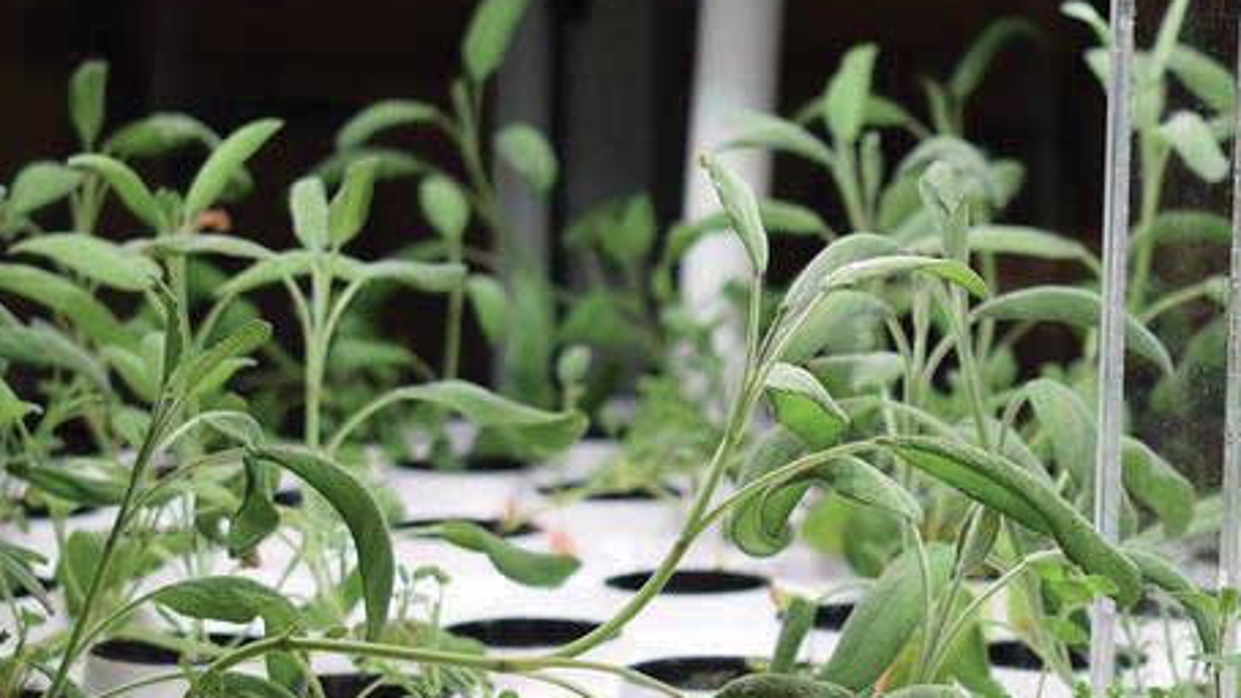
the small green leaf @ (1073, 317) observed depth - 1.145 m
